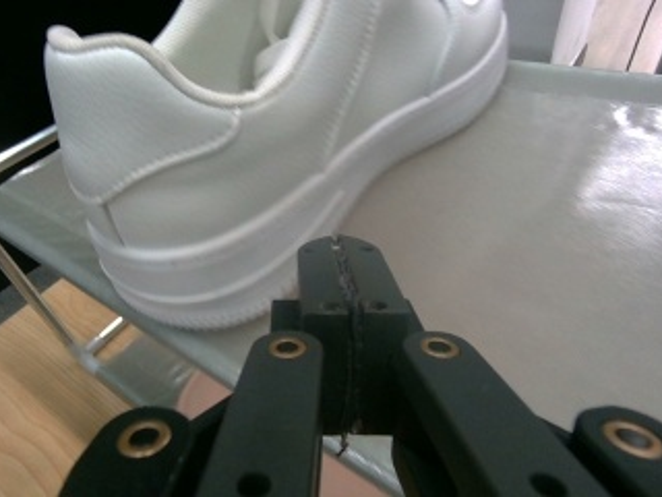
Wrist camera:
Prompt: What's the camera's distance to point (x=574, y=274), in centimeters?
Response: 17.2 centimeters

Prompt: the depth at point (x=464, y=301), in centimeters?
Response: 16.9 centimeters

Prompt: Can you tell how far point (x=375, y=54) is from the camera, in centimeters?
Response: 17.0 centimeters

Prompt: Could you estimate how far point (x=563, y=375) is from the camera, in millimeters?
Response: 144 millimeters

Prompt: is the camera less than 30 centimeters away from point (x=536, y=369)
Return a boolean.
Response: true

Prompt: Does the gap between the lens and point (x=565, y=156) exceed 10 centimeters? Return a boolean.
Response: true

